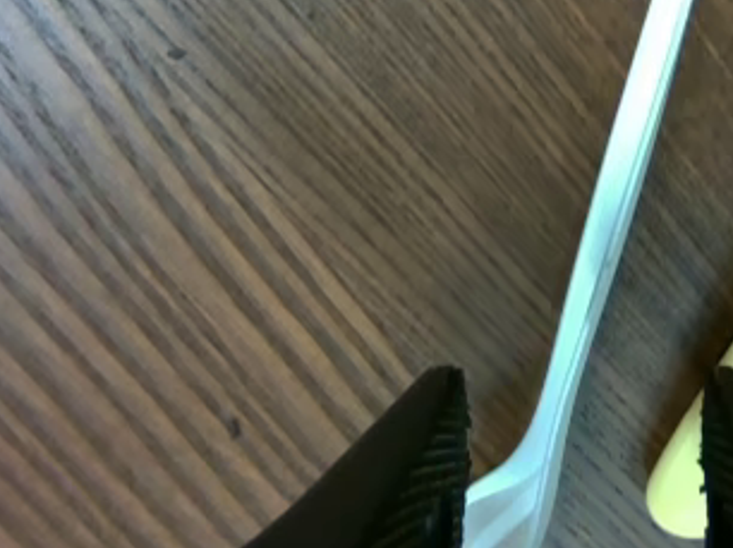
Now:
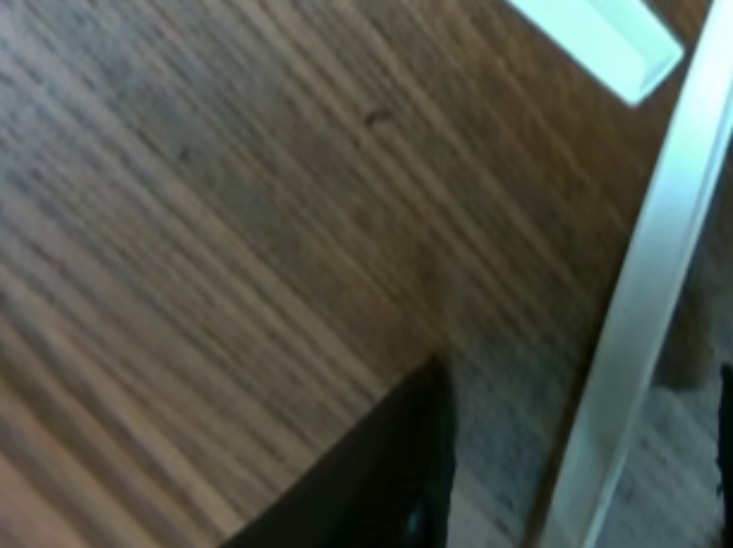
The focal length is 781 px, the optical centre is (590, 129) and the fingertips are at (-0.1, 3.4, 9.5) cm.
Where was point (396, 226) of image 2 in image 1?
[457, 68]
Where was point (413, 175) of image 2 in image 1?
[469, 30]
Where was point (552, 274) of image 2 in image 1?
[570, 105]
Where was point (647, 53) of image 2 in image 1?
out of view
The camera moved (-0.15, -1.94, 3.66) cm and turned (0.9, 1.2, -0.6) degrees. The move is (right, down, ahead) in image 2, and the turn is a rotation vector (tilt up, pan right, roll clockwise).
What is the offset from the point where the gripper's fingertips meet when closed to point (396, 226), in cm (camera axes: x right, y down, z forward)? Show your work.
In image 1: (457, 68)
Lens distortion: small
Without the rotation = (457, 68) rotated by (-0.9, -1.2, 0.6) degrees = (441, 79)
Disparity in y = 79 - 226 = -147 px
Pixels from centre = 79 - 129 = -50 px
Depth = (focal length · move down - pixels from centre · move ahead) / disparity = (781 · (-1.94) - (-50) · 3.66) / (-147) = (-1515.14 - (-183)) / (-147) = -1332.14 / (-147) = 9.1 cm
Right of the camera = (x - centre x) · depth / focal length = (396 - 590) · 9.1 / 781 = -2.3 cm
Down from the camera = (y - centre y) · depth / focal length = (226 - 129) · 9.1 / 781 = 1.1 cm
Offset = (right, down, depth) - fingertips = (-2.3, 1.1, 9.1) - (-0.1, 3.4, 9.5) = (-2.2, -2.3, -0.4) cm
Between the fingers? no
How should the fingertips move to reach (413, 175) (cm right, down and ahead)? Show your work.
In image 1: (469, 30)
Lens distortion: small
Without the rotation = (469, 30) rotated by (-0.9, -1.2, 0.6) degrees = (453, 41)
Disparity in y = 41 - 175 = -134 px
Pixels from centre = 41 - 129 = -88 px
Depth = (focal length · move down - pixels from centre · move ahead) / disparity = (781 · (-1.94) - (-88) · 3.66) / (-134) = (-1515.14 - (-322.08)) / (-134) = -1193.06 / (-134) = 8.9 cm
Right of the camera = (x - centre x) · depth / focal length = (413 - 590) · 8.9 / 781 = -2.0 cm
Down from the camera = (y - centre y) · depth / focal length = (175 - 129) · 8.9 / 781 = 0.5 cm
Offset = (right, down, depth) - fingertips = (-2.0, 0.5, 8.9) - (-0.1, 3.4, 9.5) = (-1.9, -2.9, -0.6) cm
Between the fingers? no
